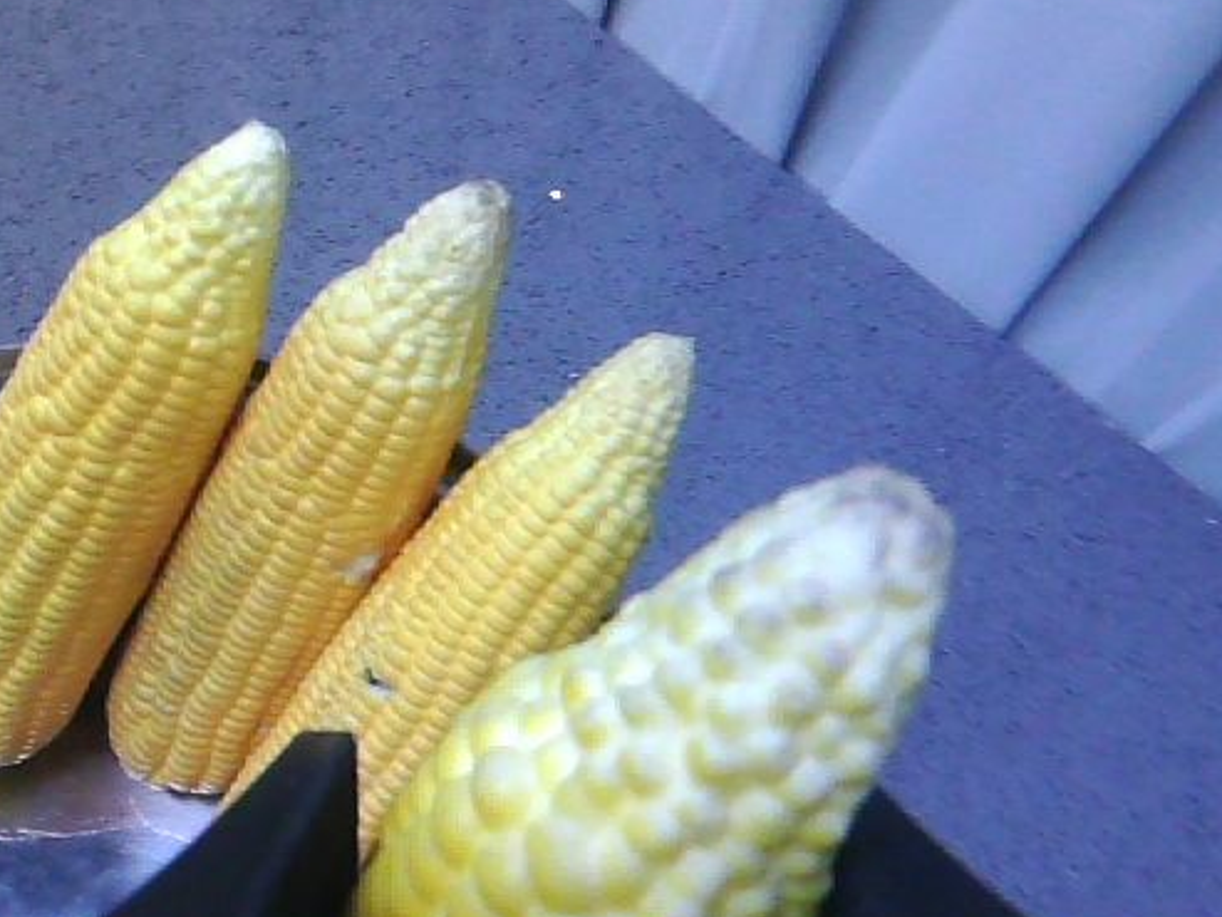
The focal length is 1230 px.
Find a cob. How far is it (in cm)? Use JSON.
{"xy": [593, 888], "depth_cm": 9.1}
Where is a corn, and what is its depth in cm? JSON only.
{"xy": [97, 442], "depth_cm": 24.7}
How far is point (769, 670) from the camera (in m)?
0.092
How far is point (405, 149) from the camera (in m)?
0.550
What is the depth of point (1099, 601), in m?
0.500
